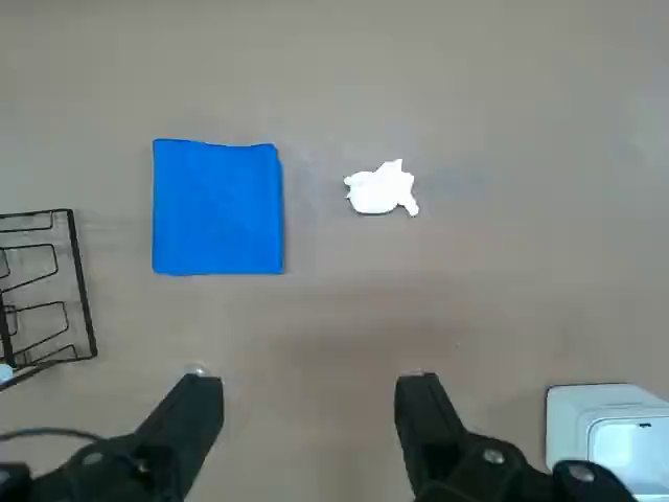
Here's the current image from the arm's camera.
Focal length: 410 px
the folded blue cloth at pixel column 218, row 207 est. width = 18.5 cm.
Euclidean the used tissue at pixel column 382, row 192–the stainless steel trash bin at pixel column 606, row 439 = 46.3 cm.
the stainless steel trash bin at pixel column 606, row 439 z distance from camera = 55.4 cm.
